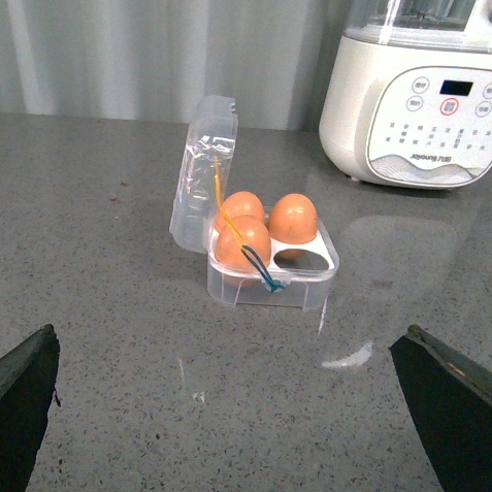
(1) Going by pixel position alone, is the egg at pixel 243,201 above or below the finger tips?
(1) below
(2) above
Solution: 2
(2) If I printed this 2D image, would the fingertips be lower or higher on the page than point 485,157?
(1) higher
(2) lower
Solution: 2
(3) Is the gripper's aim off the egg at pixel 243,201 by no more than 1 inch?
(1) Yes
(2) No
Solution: 2
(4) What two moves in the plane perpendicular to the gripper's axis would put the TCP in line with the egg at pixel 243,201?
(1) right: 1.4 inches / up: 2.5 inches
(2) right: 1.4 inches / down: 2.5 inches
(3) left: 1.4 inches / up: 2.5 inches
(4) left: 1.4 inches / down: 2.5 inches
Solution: 2
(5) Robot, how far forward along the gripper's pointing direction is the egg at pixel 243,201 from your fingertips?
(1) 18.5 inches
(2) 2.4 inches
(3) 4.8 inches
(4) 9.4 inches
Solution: 4
